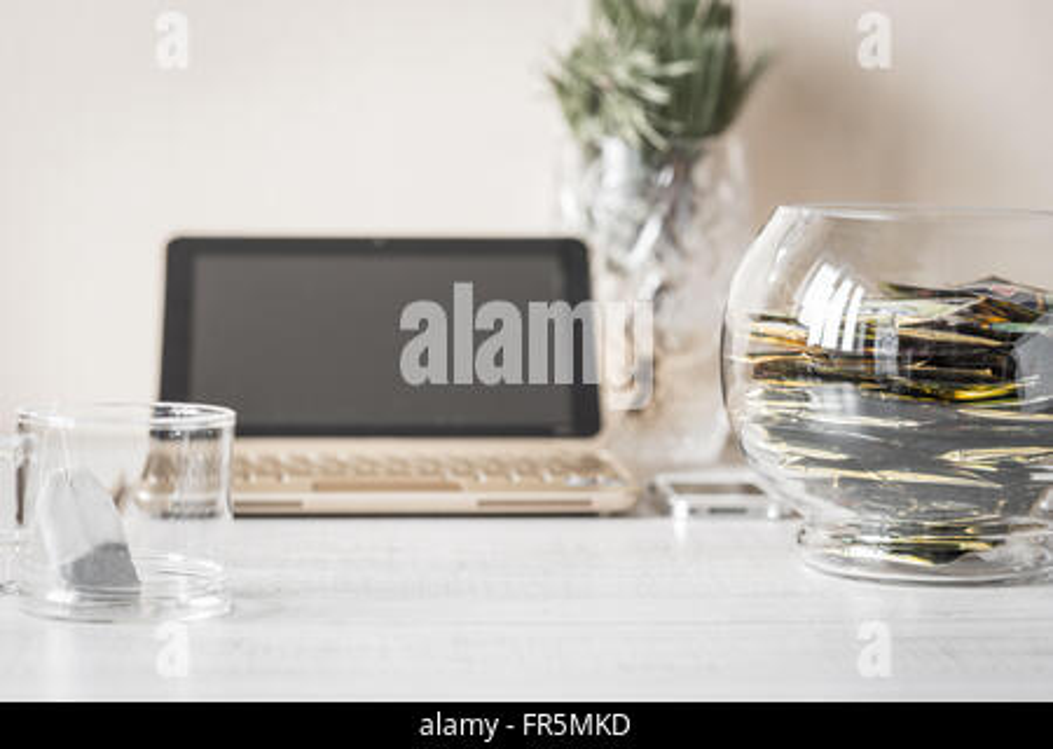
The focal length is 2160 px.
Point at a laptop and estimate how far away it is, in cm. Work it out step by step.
Position in the image: (396, 373)
Opposite edges: (167, 331), (597, 410)
Apparent size = √((597 - 167)² + (410 - 331)²) = 437 px
True size ≈ 25.8 cm
Depth = focal length · true size / apparent size = 2160 · 25.8 / 437 = 127.5 cm
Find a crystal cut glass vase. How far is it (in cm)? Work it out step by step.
Position in the image: (675, 282)
Opposite edges: (658, 160), (675, 466)
Apparent size = √((675 - 658)² + (466 - 160)²) = 306 px
True size ≈ 19.4 cm
Depth = focal length · true size / apparent size = 2160 · 19.4 / 306 = 136.9 cm
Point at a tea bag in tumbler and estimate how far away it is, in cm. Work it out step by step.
Position in the image: (83, 532)
Opposite edges: (52, 471), (111, 586)
Apparent size = √((111 - 52)² + (586 - 471)²) = 129 px
True size ≈ 5.7 cm
Depth = focal length · true size / apparent size = 2160 · 5.7 / 129 = 95.4 cm
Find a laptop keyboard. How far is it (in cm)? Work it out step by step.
Position in the image: (422, 471)
Opposite edges: (235, 476), (614, 471)
Apparent size = √((614 - 235)² + (476 - 471)²) = 379 px
True size ≈ 21.0 cm
Depth = focal length · true size / apparent size = 2160 · 21.0 / 379 = 119.7 cm
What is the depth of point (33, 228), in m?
1.454
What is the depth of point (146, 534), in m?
0.963
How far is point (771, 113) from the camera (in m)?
1.473
